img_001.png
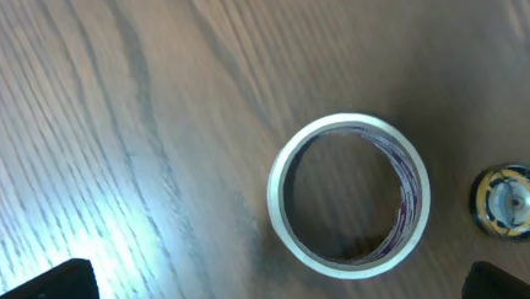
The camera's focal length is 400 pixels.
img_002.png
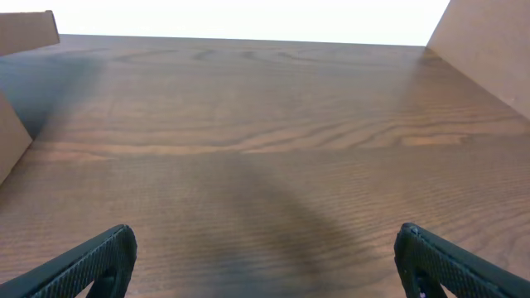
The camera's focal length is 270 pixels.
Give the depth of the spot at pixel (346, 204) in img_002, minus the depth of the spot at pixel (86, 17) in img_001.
43 millimeters
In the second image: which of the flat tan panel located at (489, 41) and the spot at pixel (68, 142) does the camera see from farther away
the flat tan panel located at (489, 41)
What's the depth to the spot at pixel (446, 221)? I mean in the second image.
around 284 millimeters
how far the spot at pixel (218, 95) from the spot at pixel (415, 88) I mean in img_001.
around 125 millimeters
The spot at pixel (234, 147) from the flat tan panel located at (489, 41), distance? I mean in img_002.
around 553 millimeters
